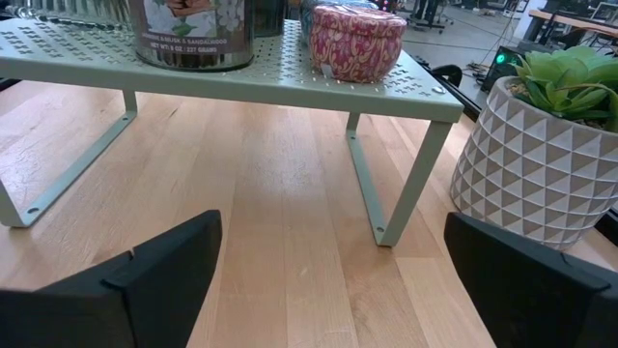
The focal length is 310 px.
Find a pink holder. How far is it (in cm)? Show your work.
Position in the image: (357, 33)
Edges: (311, 38), (400, 50)
Size in pixels = sqrt((400 - 311)^2 + (50 - 38)^2) = 90 px
Physical size: about 5.7 cm
Depth = focal length * physical size / size in pixels = 310 * 5.7 / 90 = 19.6 cm
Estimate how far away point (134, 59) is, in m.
0.190
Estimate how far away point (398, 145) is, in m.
0.429
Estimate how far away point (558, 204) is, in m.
0.255
